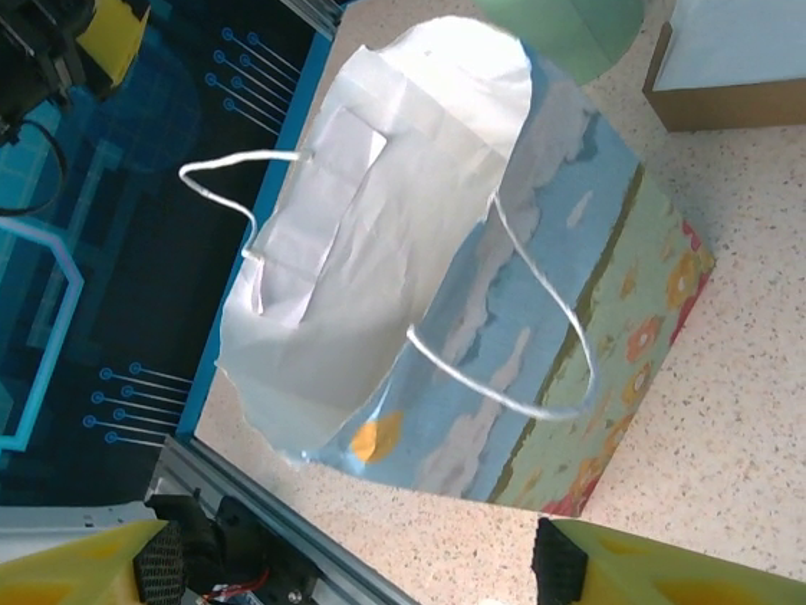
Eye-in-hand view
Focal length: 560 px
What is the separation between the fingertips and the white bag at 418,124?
12.2 in.
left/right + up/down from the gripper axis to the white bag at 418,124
Right: 1.6 in, up: 1.4 in.
